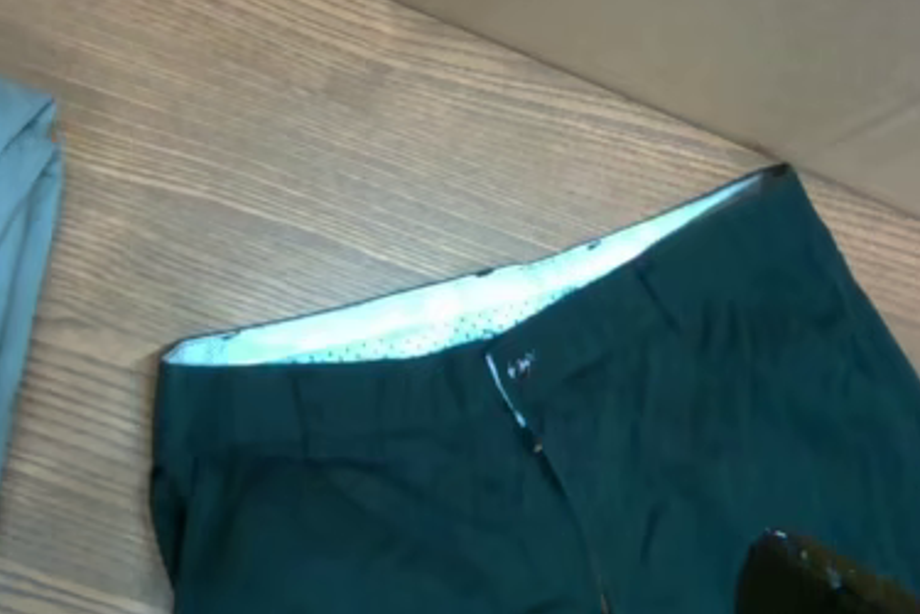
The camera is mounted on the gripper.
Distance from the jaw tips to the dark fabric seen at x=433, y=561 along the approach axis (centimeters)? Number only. 23.7
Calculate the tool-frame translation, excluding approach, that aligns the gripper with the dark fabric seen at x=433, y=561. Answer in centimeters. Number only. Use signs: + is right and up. [3.4, -24.7]
